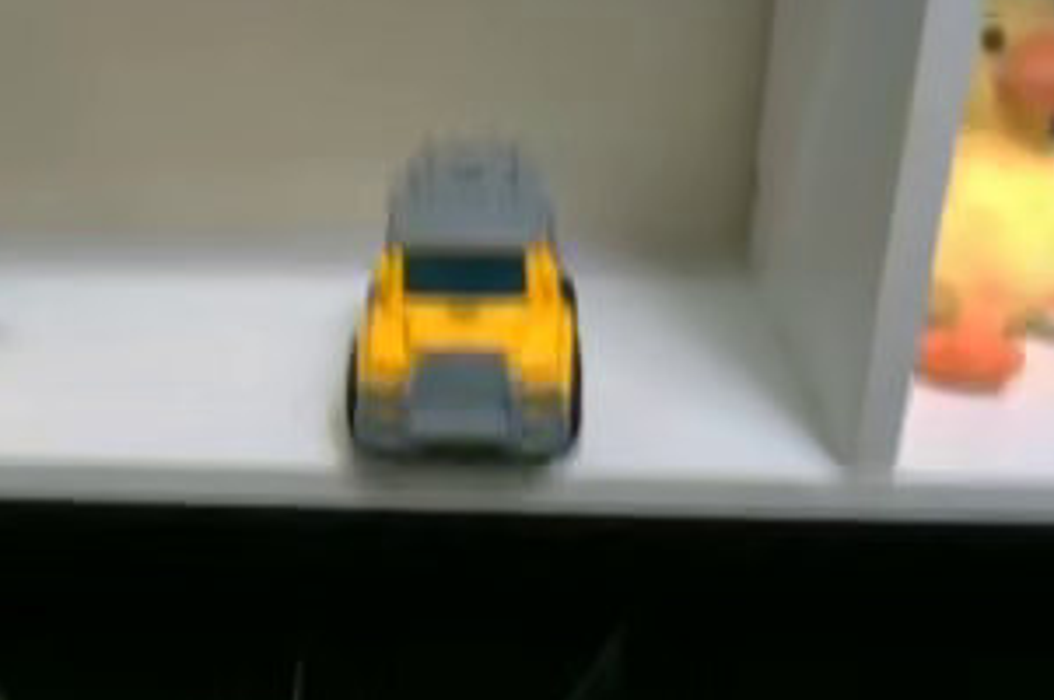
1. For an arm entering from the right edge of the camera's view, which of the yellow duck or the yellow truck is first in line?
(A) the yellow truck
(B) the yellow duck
B
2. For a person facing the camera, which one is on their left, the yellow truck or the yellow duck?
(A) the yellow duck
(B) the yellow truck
A
